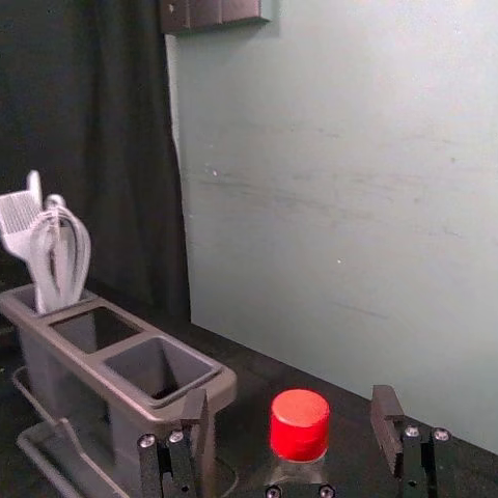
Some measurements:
the red cap @ <300, 412> width estimate (centimeters):
2.8
the red cap @ <300, 412> z-depth (centimeters):
20.4
